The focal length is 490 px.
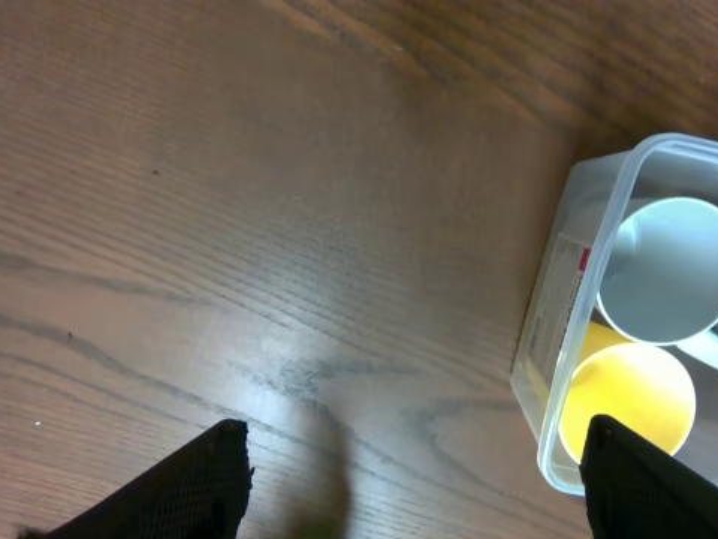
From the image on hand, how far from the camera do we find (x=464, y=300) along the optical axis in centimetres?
32.3

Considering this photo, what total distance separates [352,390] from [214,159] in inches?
6.86

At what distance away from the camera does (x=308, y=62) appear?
0.967 feet

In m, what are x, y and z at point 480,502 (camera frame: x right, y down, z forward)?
(0.091, 0.174, 0.354)

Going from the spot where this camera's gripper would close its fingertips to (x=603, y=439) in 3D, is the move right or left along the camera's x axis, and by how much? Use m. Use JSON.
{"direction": "right", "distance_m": 0.035}

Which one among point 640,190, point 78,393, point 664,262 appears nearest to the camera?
point 664,262

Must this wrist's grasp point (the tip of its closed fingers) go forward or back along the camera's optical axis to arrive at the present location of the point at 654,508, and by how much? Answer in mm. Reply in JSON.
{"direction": "back", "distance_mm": 30}

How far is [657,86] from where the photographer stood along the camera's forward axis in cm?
29.3

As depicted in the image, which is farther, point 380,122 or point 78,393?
point 78,393

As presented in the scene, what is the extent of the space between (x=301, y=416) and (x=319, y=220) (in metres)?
0.136

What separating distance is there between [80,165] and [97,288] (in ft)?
0.250

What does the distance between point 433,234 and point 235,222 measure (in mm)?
126

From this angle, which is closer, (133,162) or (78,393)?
(133,162)

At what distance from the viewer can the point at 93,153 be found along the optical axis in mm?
308

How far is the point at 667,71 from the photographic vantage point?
29.1cm

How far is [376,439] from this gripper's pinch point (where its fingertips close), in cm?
26.3

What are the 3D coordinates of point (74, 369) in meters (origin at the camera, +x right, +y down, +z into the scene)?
(-0.185, 0.065, 0.336)

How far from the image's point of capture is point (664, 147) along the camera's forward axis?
0.221 m

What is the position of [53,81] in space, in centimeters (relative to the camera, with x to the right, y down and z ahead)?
(-17.7, -10.9, 30.0)

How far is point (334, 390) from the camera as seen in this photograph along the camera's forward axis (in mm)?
336

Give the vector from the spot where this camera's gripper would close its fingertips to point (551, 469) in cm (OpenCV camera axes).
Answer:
(9.4, 7.3, 15.6)

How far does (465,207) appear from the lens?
311 millimetres

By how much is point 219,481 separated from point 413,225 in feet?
0.803

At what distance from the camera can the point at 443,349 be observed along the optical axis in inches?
12.98

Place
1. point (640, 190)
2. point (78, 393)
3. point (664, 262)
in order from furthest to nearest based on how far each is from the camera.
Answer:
point (78, 393) → point (640, 190) → point (664, 262)

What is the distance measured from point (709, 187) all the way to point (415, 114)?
0.188m

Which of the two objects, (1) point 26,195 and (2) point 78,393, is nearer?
(1) point 26,195
